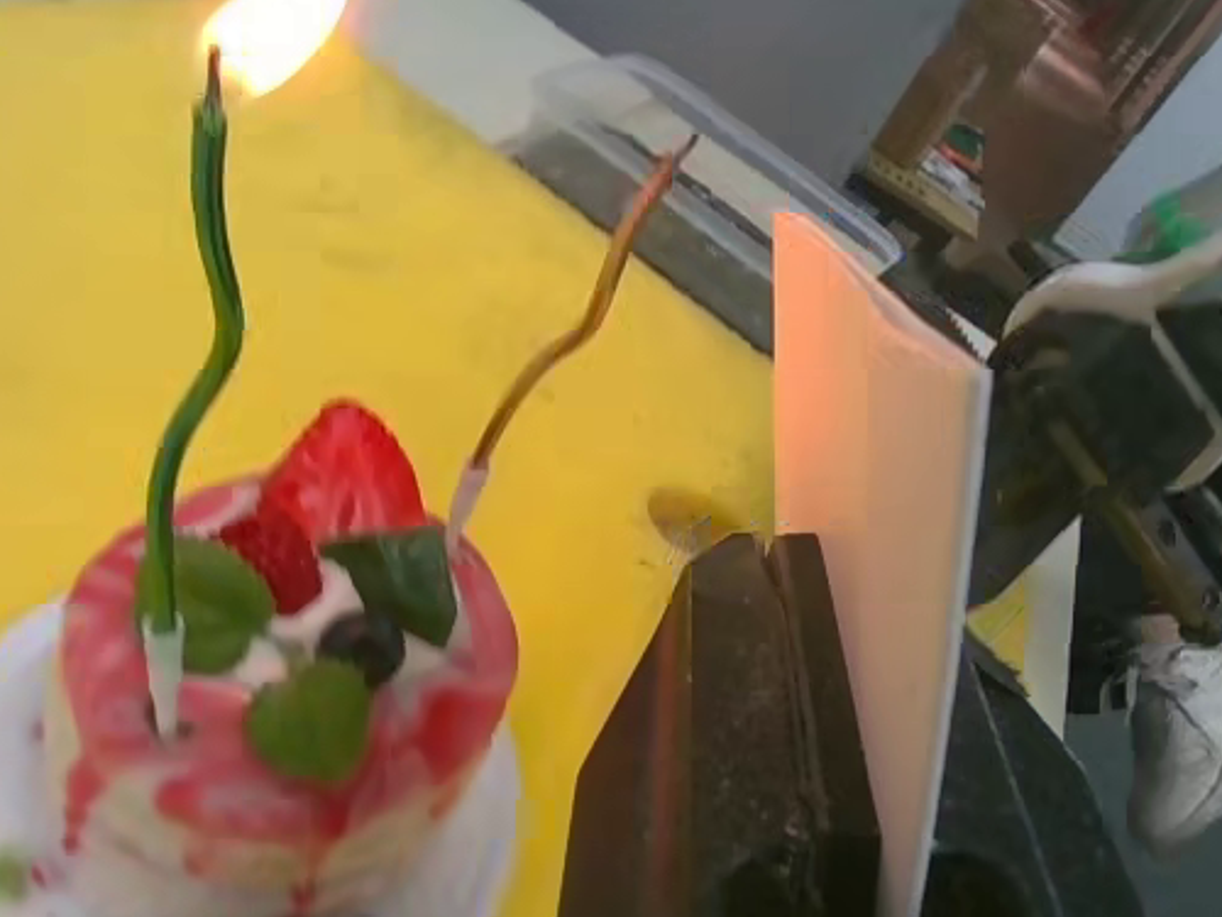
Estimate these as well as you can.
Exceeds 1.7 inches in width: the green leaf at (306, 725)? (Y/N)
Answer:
N
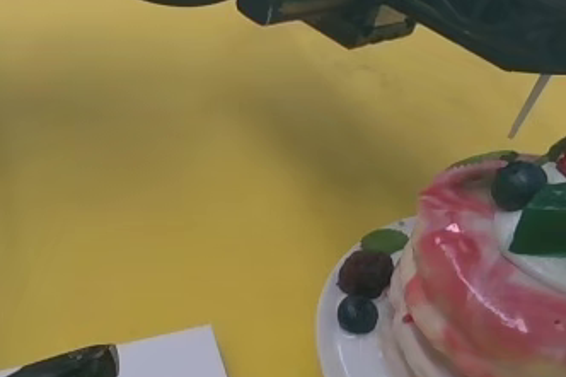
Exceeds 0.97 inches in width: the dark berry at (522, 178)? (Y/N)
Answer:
N
